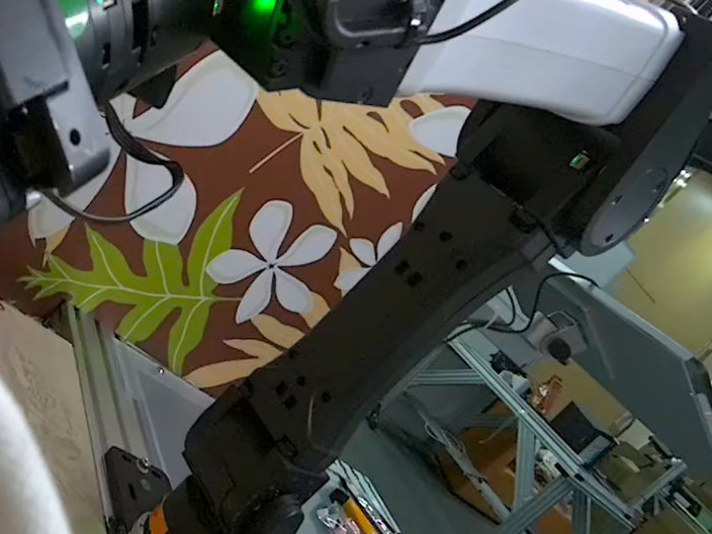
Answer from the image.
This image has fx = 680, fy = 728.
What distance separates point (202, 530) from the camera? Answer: 476 millimetres
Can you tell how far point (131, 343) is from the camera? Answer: 759 millimetres
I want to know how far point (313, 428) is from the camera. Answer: 453 millimetres
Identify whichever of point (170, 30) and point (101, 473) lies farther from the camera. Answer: Point (101, 473)
